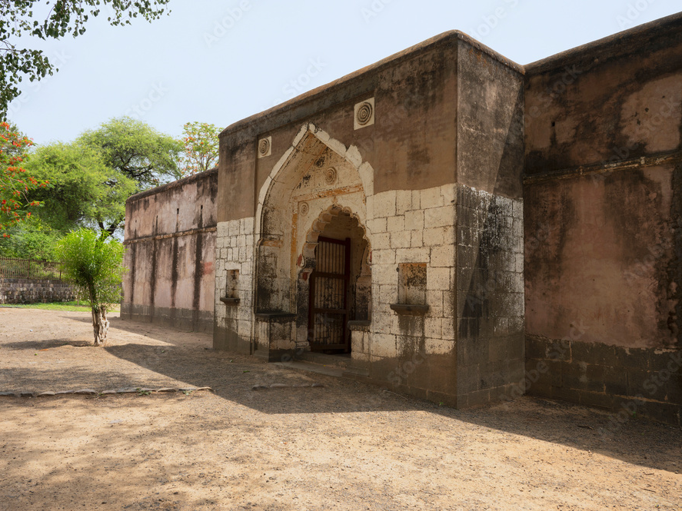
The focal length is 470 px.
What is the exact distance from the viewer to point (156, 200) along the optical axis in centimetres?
1571

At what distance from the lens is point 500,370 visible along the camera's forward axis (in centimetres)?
637

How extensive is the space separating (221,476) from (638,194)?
226 inches

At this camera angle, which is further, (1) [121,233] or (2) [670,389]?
(1) [121,233]

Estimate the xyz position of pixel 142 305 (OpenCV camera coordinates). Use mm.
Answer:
(-6872, 1728, 15940)

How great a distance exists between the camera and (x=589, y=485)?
3.71 m

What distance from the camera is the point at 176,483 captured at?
327cm

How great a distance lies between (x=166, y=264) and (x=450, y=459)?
41.6 ft

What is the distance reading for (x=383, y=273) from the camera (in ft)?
21.8

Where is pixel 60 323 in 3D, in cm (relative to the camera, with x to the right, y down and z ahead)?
(-812, 196, 1324)

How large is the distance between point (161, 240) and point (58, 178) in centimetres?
1257

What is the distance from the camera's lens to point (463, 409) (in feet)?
18.8

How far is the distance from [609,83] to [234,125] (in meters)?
6.88

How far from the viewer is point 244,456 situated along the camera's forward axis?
3894 millimetres

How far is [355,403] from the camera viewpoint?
19.4 ft

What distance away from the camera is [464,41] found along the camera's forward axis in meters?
6.17

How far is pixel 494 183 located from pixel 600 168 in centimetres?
134

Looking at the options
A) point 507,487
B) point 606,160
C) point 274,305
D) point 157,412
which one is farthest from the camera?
point 274,305

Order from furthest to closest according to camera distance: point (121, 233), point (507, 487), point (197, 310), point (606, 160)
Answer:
point (121, 233) → point (197, 310) → point (606, 160) → point (507, 487)

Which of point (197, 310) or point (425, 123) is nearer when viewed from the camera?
point (425, 123)

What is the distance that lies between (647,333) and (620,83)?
127 inches

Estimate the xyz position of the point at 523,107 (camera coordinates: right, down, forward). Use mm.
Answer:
(2746, -2221, 7113)

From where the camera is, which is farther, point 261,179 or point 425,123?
point 261,179
